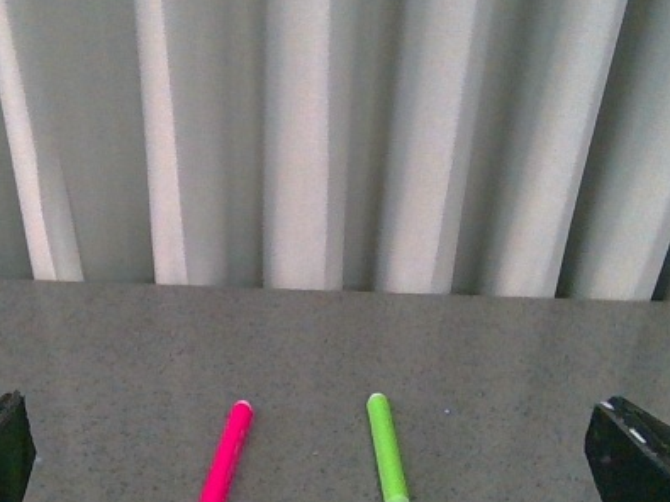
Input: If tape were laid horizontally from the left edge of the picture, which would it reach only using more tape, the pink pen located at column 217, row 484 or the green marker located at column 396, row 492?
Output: The green marker.
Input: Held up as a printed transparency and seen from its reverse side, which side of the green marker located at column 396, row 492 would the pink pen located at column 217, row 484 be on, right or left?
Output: Right.
